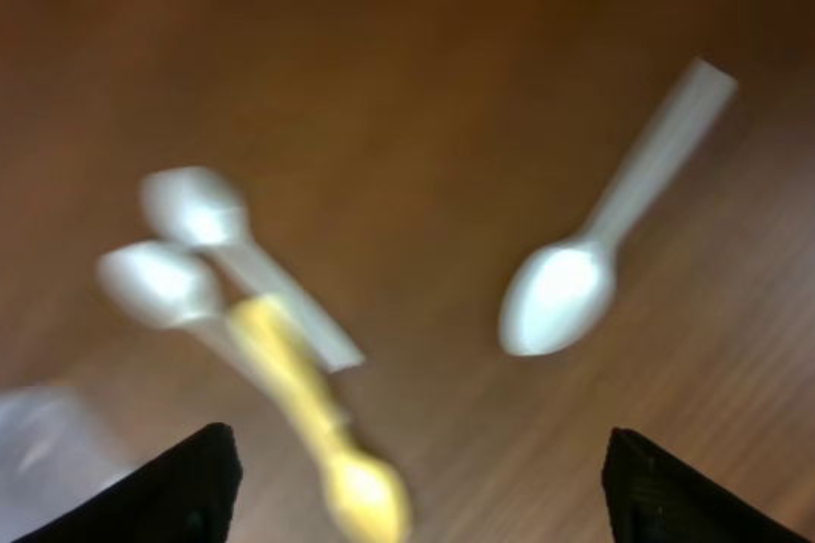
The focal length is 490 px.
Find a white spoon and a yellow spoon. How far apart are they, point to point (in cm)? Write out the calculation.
White spoon: pixel (563, 284), depth ≈ 25.4 cm
Yellow spoon: pixel (365, 495), depth ≈ 27.2 cm
Gap across the image ≈ 15.8 cm
Depth gap = 27.2 - 25.4 = 1.8 cm
Total distance = √(gap across the image² + depth gap²) = √(15.8² + 1.8²) = 15.9 cm
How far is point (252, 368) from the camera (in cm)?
29.2
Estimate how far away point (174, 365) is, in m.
0.304
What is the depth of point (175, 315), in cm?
30.3
